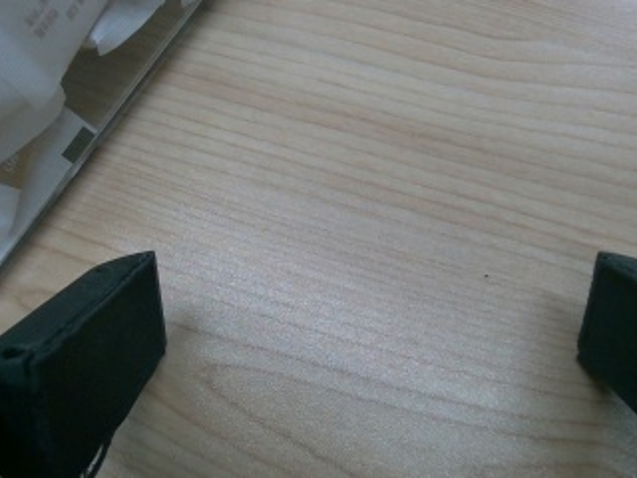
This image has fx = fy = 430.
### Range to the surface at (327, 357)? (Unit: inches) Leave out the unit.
4

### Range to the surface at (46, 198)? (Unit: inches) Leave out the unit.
4

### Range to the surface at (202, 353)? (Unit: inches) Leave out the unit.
4

